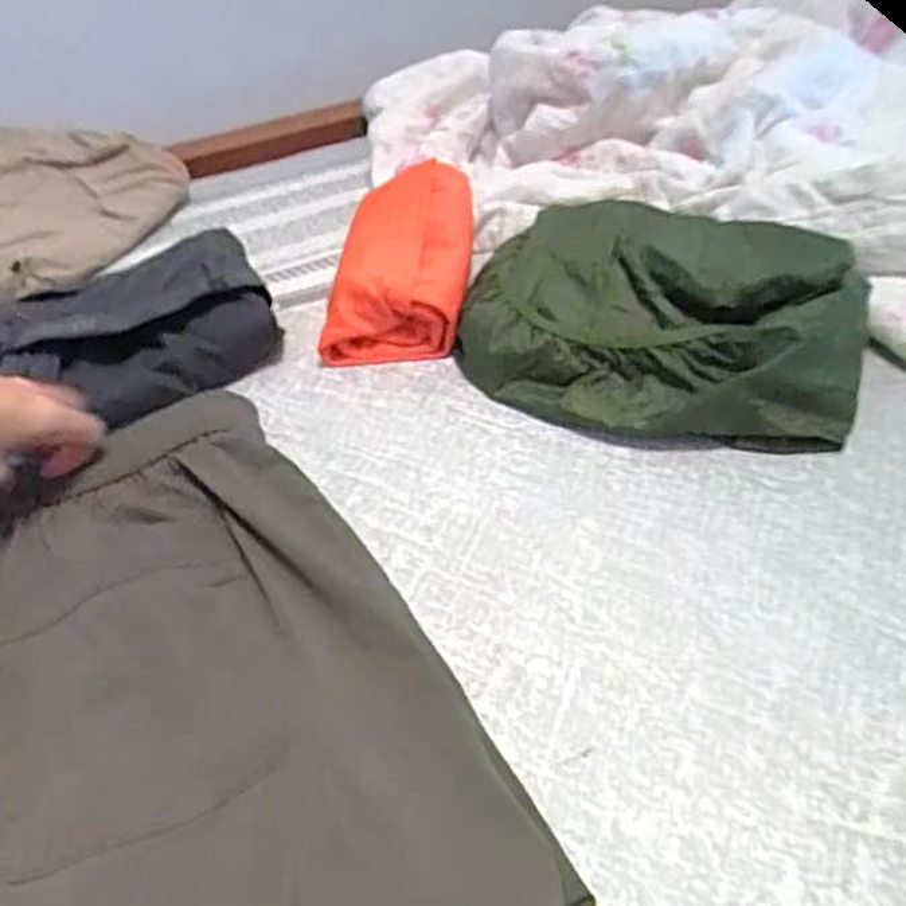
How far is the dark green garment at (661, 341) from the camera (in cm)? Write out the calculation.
Edge pixels: (464, 299), (863, 359)
Actual span ~ 28.8 cm
Apparent span = sqrt((863 - 464)**2 + (359 - 299)**2) = 403 px
Focal length ~ 830 px
Depth = focal length * actual span / apparent span = 830 * 28.8 / 403 = 59.3 cm
